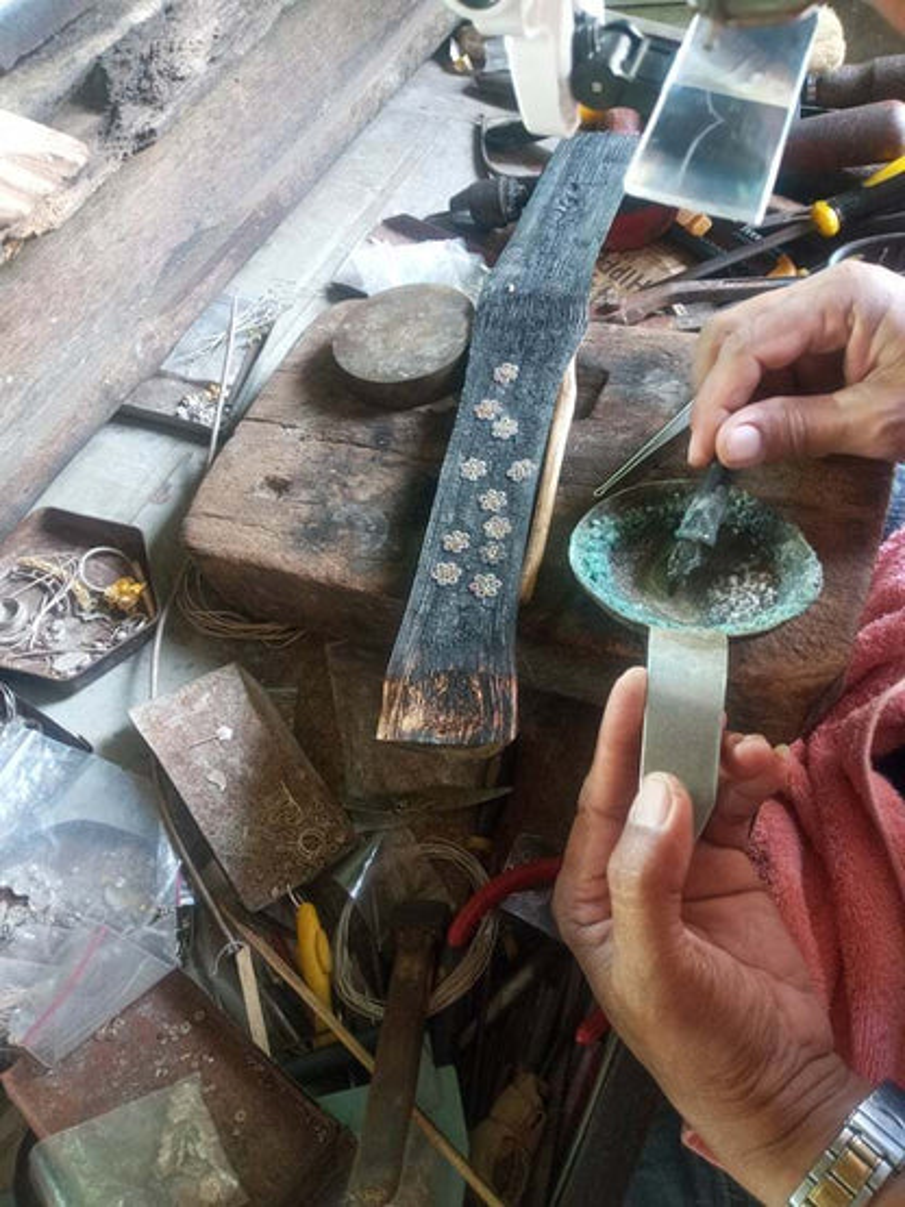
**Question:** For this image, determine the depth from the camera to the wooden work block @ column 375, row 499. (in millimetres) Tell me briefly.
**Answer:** Close to 687 mm.

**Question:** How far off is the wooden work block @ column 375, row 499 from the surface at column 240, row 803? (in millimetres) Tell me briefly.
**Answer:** About 149 mm apart.

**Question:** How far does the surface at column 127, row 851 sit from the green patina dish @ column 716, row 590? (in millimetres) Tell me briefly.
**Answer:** They're about 286 mm apart.

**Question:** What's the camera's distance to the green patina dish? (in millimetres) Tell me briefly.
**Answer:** The camera is 622 mm from the green patina dish.

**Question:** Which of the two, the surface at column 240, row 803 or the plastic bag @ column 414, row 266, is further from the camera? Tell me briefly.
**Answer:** The plastic bag @ column 414, row 266 is further away.

